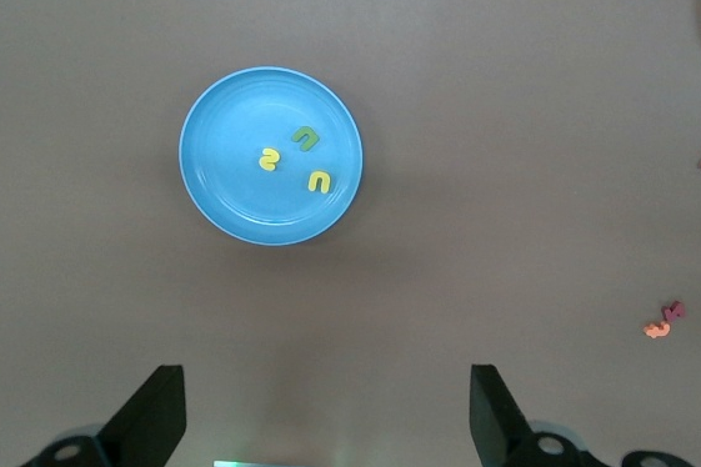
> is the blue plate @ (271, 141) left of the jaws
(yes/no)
Yes
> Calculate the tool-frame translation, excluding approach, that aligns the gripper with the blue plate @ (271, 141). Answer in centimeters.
Move 8.9 cm left and 8.4 cm up.
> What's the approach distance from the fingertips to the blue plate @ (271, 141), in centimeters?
The blue plate @ (271, 141): 38.8 cm.
